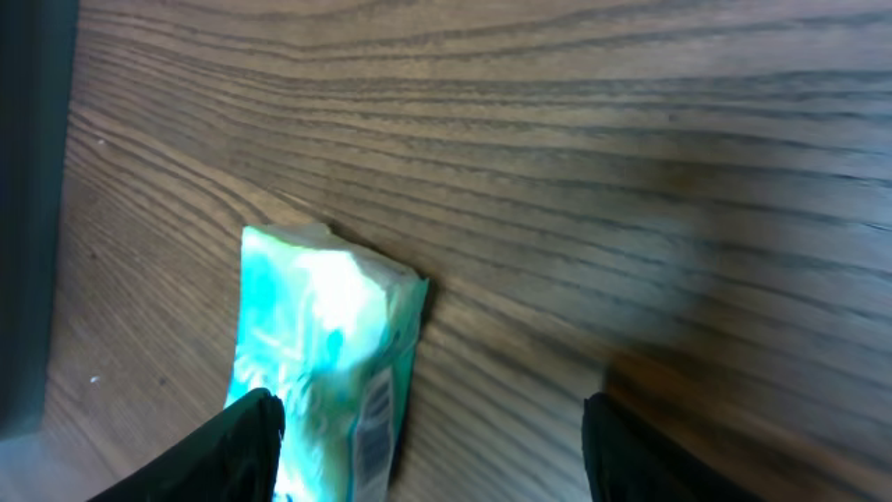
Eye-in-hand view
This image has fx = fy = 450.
Query: Give the lateral move that would center the gripper on the green packet near (332, 299). Use millimetres.
Result: Centering the tool tip on the green packet near (332, 299) calls for a sideways translation of 25 millimetres to the left.
Query: Would the gripper still be short of the green packet near (332, 299) after advancing 40 millimetres in the direction it points? Write 1 for yes and 0 for no.
Result: 0
Query: Looking through the gripper camera, what's the vertical distance between the gripper's aim line and the green packet near (332, 299) (millimetres)?
Result: To bring the jaws onto the green packet near (332, 299) vertically in the wrist view, the gripper should travel 18 millimetres up.
